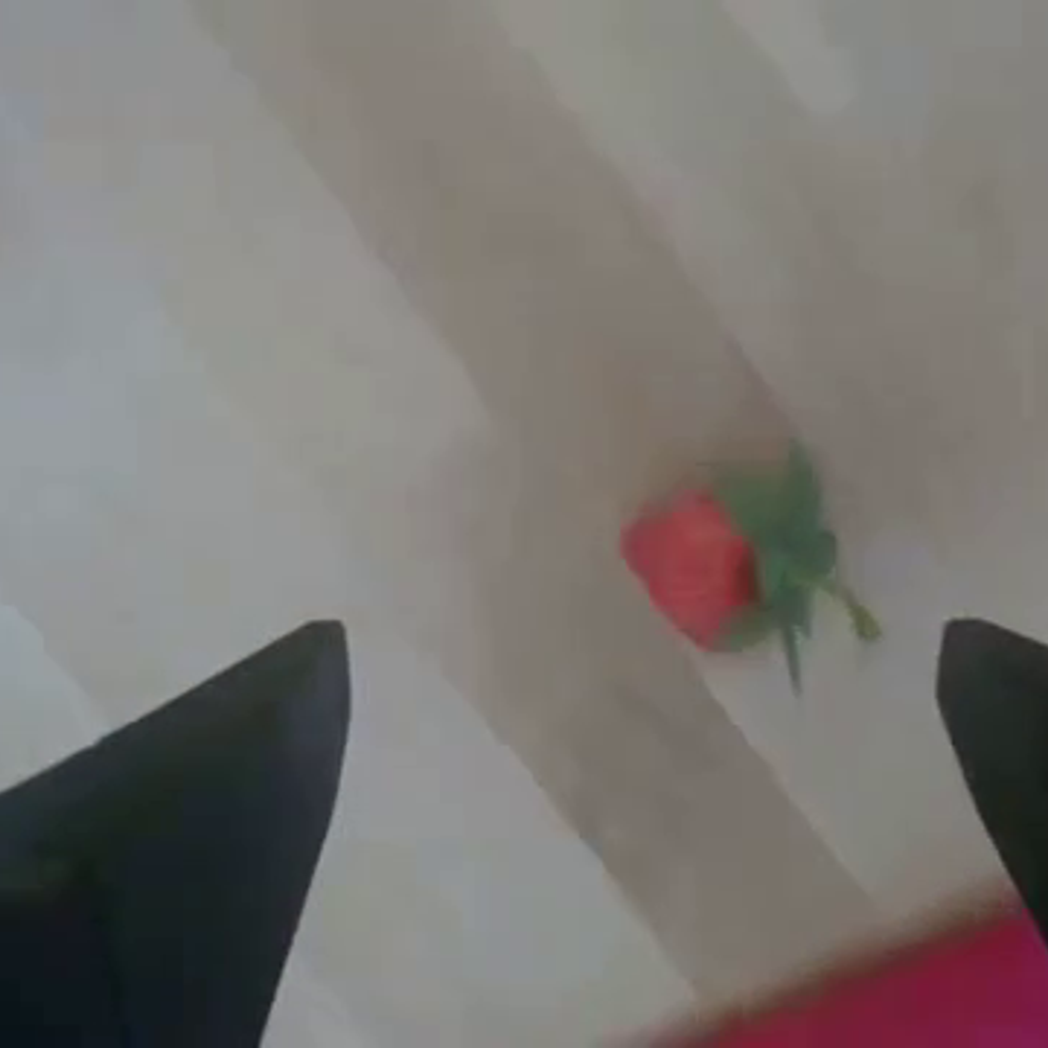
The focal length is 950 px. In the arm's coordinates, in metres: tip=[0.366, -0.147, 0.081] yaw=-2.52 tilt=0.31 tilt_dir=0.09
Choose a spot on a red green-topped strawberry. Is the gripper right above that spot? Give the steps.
Red green-topped strawberry: pixel (735, 551)
Spot straight below the gripper: (699, 564)
Offset right in the picture ≈ 0.005 m
Offset up in the picture ≈ 0.002 m
Picture right, in the arm's axes = (cos(yaw), sin(yaw)) = (cos(-2.52), sin(-2.52)) = (-0.813, -0.582)
Picture up, in the arm's axes = (-sin(yaw), cos(yaw)) = (0.582, -0.813)
Move = offset right × picture right + offset up × picture up = 0.005 × (-0.813, -0.582) + 0.002 × (0.582, -0.813) = (-0.003, -0.005) m
New position = tip + move = (0.366, -0.147) + (-0.003, -0.005) = (0.363, -0.152) m
Length of the move = √((-0.003)² + (-0.005)²) = 0.006 m
Lined up (within 0.02 m)? 0.006 < 0.02, so yes
